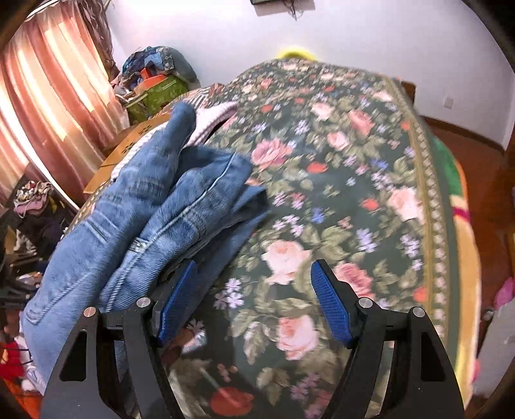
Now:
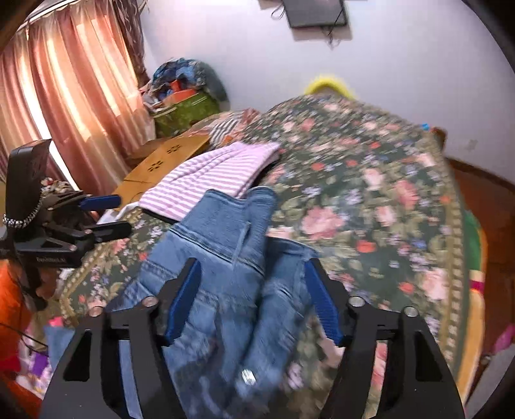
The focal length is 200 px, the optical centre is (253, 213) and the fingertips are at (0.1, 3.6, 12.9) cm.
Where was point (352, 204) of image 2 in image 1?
[300, 133]
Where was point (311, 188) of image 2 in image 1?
[258, 125]
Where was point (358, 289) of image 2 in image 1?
[310, 206]
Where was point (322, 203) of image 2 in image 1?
[270, 136]
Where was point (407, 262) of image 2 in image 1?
[368, 181]
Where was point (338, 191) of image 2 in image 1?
[286, 124]
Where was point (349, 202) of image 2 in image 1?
[297, 132]
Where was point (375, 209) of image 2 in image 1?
[326, 136]
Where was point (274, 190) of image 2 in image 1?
[226, 135]
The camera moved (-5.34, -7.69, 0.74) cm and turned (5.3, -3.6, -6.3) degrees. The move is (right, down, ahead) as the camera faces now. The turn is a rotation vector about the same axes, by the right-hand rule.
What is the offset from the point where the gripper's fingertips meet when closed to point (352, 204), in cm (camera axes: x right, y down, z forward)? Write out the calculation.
In image 1: (300, 133)
Lens distortion: too large to triangulate
Depth ≈ 29.9 cm
Right of the camera ≈ 16.2 cm
Down from the camera ≈ -1.6 cm
Offset = (right, down, depth) − fingertips = (16.2, -1.6, 29.9) − (0.1, 3.6, 12.9) = (16.1, -5.2, 17.0) cm
Would the fingertips close on that exact spot? no
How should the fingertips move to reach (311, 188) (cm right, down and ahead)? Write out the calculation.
In image 1: (258, 125)
Lens distortion: too large to triangulate
Depth ≈ 33.6 cm
Right of the camera ≈ 10.0 cm
Down from the camera ≈ -4.3 cm
Offset = (right, down, depth) − fingertips = (10.0, -4.3, 33.6) − (0.1, 3.6, 12.9) = (9.9, -7.9, 20.7) cm
Would the fingertips close on that exact spot? no
